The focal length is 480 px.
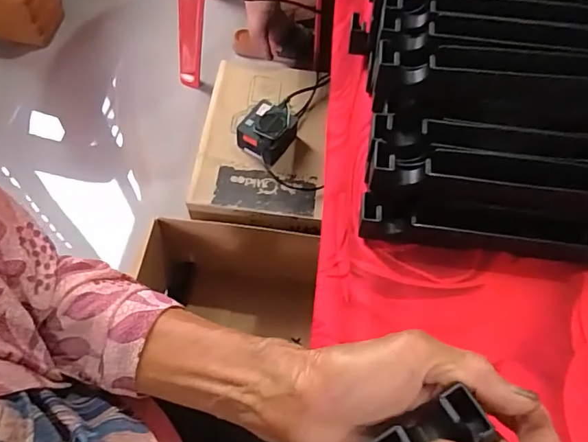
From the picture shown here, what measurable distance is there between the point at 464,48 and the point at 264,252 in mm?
495

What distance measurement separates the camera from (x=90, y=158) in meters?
1.750

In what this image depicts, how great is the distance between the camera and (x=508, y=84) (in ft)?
1.120

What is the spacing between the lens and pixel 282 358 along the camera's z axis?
25.4cm

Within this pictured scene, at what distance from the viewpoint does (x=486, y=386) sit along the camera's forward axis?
8.66 inches

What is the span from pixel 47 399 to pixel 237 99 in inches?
26.89

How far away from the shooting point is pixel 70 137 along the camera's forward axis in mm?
1730

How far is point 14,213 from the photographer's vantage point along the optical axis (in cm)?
29.6

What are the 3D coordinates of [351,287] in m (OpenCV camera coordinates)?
(0.044, 0.050, 0.358)

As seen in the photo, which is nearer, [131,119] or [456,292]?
[456,292]

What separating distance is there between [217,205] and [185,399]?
478mm

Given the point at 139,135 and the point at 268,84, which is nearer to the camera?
the point at 268,84

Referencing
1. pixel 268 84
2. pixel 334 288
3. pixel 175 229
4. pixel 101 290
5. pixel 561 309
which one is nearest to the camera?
pixel 101 290

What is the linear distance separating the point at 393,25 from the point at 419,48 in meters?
0.028

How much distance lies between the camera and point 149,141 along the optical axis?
5.827 ft

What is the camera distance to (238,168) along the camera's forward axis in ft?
2.553

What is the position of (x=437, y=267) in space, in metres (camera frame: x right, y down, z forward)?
(0.107, 0.035, 0.356)

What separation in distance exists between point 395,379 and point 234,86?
2.421ft

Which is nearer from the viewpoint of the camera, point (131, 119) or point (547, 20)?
point (547, 20)

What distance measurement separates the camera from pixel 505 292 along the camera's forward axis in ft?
1.134

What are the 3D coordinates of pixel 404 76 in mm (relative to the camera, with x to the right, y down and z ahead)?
(81, -105, 348)

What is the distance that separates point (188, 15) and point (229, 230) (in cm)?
54.1

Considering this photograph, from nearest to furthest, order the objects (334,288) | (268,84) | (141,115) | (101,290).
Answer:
(101,290) → (334,288) → (268,84) → (141,115)
